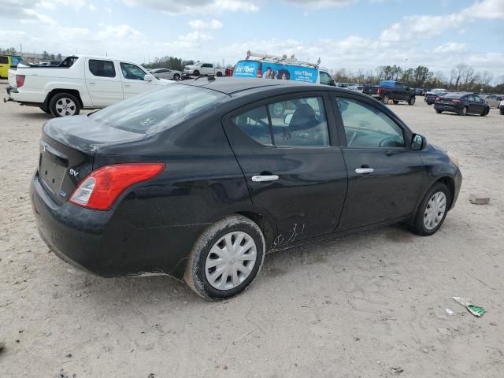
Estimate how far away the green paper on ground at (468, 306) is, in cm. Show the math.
Edge pixels: (452, 297), (484, 314)
Real size: about 29.1 cm
Size in the image = sqrt((484 - 452)^2 + (314 - 297)^2) = 36 px
Focal length: about 400 px
Depth = focal length * real size / size in the image = 400 * 29.1 / 36 = 323.3 cm
